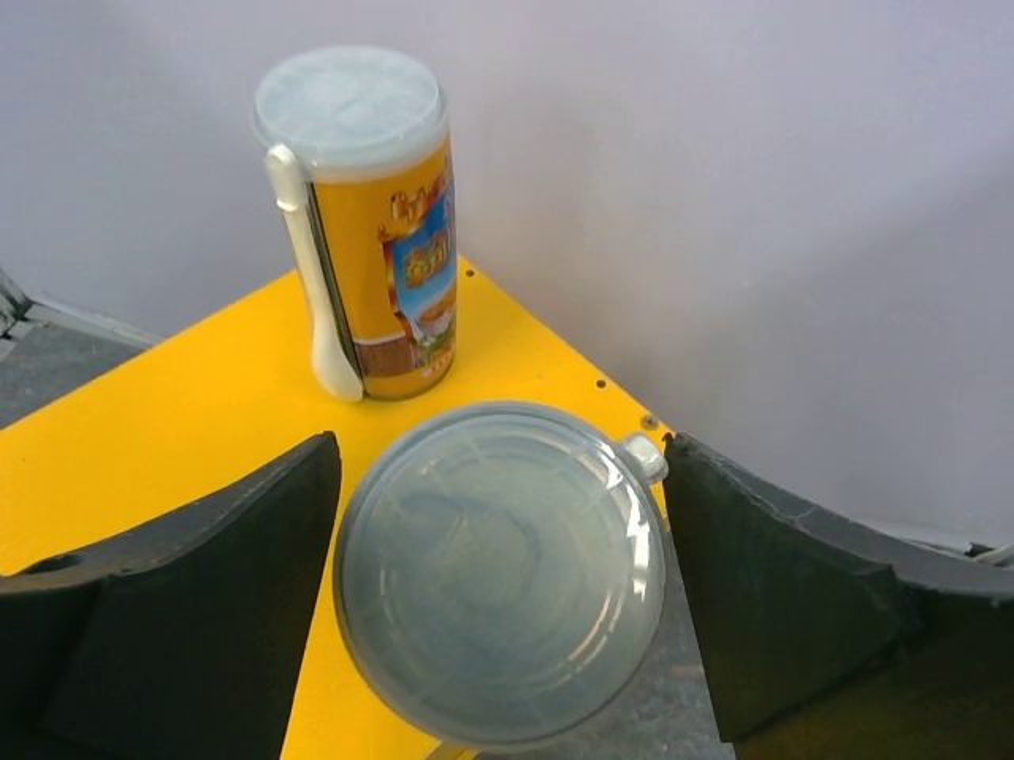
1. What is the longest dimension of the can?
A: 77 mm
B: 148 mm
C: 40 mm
B
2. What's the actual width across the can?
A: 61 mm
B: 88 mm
A
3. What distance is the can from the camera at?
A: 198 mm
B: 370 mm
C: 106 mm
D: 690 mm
A
